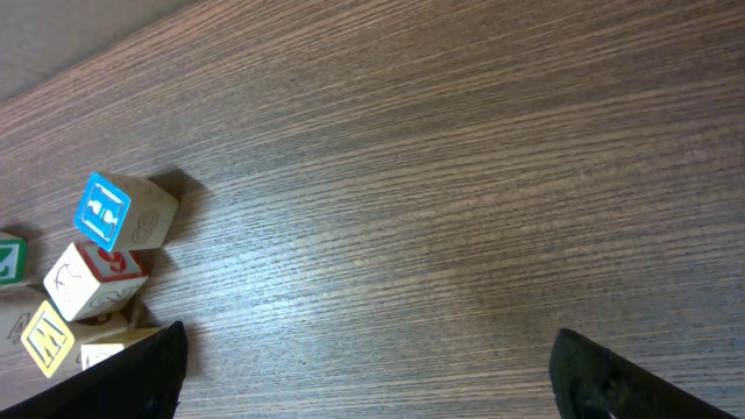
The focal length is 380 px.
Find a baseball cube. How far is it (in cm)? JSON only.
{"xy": [52, 338], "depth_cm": 18.9}
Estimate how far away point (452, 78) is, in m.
0.162
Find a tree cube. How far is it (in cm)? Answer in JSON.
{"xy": [128, 208], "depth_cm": 17.8}
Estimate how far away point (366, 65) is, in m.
0.174
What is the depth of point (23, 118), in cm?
24.4
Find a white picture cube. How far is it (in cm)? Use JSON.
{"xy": [21, 300], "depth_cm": 22.2}
